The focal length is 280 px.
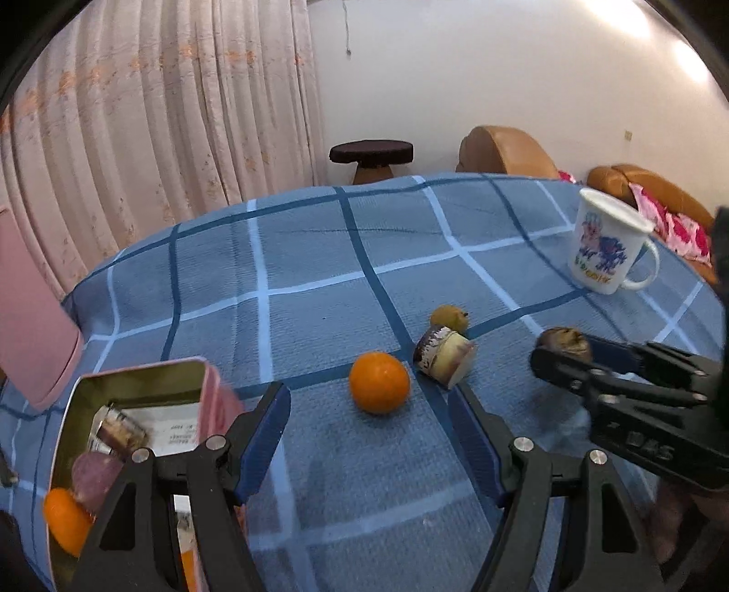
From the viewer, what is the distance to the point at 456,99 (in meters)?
1.716

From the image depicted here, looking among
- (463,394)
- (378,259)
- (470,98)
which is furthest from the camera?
(470,98)

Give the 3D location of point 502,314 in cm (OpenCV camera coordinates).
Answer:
(11.5, 0.0, 22.0)

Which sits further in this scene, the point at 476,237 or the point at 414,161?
the point at 414,161

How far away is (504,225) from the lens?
0.313 m

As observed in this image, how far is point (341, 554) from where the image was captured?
0.103 m

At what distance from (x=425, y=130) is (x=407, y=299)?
2361 millimetres

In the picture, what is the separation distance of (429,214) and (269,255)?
18.7cm

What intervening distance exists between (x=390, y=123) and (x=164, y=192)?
6.226 feet

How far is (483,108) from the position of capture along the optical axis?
1710mm

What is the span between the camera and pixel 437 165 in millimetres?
2155

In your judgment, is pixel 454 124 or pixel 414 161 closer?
pixel 454 124

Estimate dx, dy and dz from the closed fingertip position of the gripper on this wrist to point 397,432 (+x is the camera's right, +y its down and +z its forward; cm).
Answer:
(1.8, 3.6, 2.6)

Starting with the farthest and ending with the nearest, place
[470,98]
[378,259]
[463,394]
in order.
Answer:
[470,98]
[378,259]
[463,394]

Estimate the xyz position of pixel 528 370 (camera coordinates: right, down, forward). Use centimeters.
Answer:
(11.7, 4.1, 17.8)

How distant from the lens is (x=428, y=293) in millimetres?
248

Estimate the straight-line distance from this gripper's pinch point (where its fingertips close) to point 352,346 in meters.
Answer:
0.079

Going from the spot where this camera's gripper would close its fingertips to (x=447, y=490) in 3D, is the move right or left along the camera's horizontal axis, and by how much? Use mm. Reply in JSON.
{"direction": "right", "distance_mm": 44}

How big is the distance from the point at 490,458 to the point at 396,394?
0.281ft

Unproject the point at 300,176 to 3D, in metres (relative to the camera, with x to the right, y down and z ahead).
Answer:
(-0.517, -1.060, 1.925)

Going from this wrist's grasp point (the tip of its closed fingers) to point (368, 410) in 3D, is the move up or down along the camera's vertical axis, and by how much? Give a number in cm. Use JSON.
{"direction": "down", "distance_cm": 2.2}

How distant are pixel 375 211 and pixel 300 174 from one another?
1.965 meters

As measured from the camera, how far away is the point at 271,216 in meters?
0.285

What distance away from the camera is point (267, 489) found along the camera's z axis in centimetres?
13.0

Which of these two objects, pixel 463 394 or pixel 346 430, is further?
pixel 346 430

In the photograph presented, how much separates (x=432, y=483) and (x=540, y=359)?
9.3cm

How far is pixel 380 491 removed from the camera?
13.0 cm
